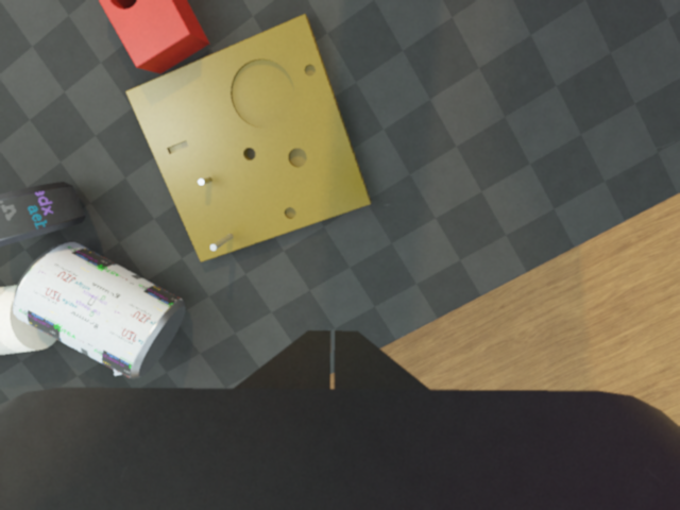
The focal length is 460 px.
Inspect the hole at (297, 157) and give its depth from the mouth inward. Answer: 6 mm.
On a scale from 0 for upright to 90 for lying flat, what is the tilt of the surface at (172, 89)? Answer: 90°.
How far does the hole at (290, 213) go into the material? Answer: 5 mm.
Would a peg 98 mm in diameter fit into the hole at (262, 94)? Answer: No.
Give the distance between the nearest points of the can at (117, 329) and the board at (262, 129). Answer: 35 mm.
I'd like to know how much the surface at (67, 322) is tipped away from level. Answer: 1°.
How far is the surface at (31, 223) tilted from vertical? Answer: 43°.
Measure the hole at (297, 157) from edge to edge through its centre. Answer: 15 mm.
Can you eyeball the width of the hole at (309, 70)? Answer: 8 mm.
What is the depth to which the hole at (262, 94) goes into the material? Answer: 3 mm.
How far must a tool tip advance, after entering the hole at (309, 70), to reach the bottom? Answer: 4 mm.
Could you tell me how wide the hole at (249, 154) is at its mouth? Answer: 10 mm.
